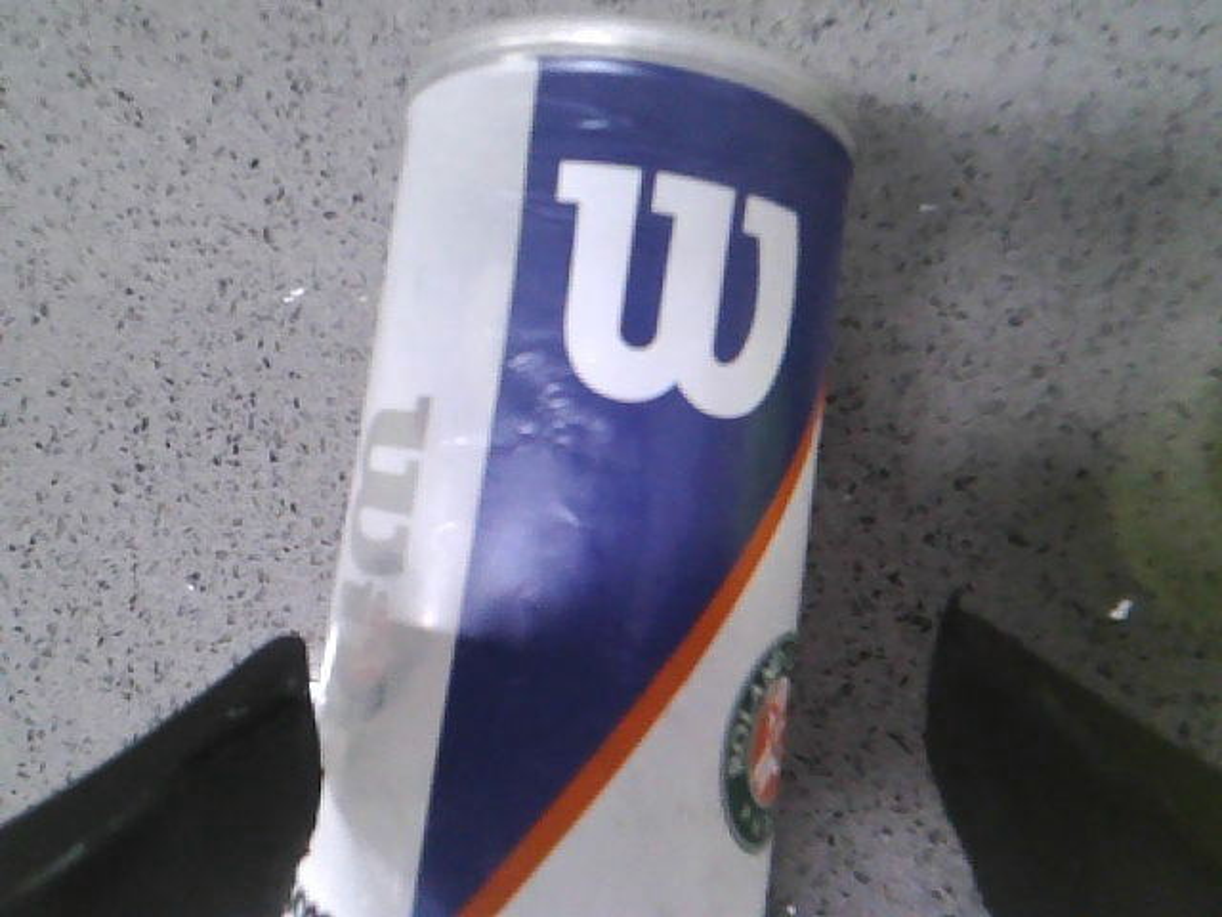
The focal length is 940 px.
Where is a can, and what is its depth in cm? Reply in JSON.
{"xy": [558, 663], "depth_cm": 11.9}
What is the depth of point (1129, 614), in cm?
17.5
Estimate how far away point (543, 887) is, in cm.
11.6
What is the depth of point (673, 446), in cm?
12.2
